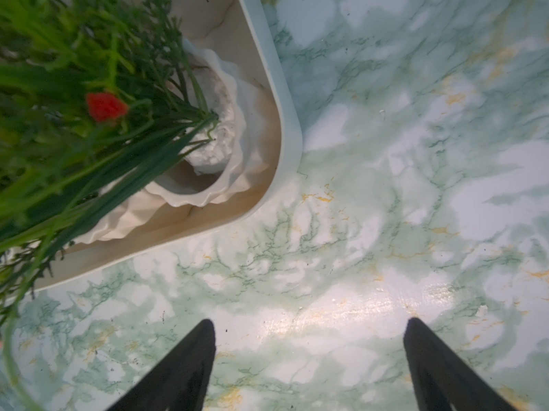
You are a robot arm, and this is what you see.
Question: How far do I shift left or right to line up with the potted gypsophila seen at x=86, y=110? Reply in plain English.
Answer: The side offset from the fingertips to the potted gypsophila seen at x=86, y=110 works out to 0.073 m left.

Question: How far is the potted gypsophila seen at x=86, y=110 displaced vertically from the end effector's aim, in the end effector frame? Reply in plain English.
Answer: In the eye-in-hand camera, the up/down gap between the gripper's aim and the potted gypsophila seen at x=86, y=110 is 0.079 m up.

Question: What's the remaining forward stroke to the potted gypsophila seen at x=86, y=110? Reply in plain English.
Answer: For the fingertips to be even with the potted gypsophila seen at x=86, y=110, the arm must advance 0.017 m.

